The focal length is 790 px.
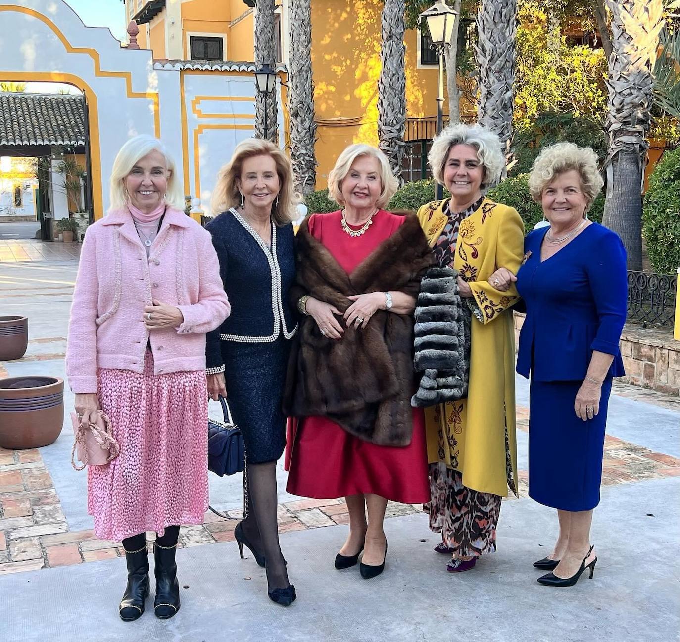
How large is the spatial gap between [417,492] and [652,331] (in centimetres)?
463

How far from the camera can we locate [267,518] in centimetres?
327

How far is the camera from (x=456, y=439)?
338 cm

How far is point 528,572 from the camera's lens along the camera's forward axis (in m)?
3.44

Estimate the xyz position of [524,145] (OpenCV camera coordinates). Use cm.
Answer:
(400, -379, 1706)

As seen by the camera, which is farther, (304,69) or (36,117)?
(36,117)

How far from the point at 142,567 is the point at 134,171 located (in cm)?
155

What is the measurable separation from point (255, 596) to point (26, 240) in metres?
29.4

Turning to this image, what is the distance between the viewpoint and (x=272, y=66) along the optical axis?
18.2 meters

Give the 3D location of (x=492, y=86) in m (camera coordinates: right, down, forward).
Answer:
(1.96, -3.02, 10.16)

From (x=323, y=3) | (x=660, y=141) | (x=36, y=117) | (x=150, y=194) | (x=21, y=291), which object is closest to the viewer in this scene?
(x=150, y=194)

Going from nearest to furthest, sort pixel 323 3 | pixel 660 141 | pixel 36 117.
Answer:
pixel 660 141, pixel 323 3, pixel 36 117

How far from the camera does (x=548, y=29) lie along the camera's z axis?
16.3 metres

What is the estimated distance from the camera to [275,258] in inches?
128

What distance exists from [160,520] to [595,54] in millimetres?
15376

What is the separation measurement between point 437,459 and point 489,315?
70 cm

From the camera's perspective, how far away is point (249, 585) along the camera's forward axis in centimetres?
334

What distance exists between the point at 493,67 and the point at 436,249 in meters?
7.59

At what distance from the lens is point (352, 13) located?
2034 centimetres

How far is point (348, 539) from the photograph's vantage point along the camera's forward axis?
357 centimetres

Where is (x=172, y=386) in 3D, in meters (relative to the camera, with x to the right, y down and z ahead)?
(-0.63, 0.25, 2.96)

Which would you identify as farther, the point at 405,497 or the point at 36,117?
the point at 36,117
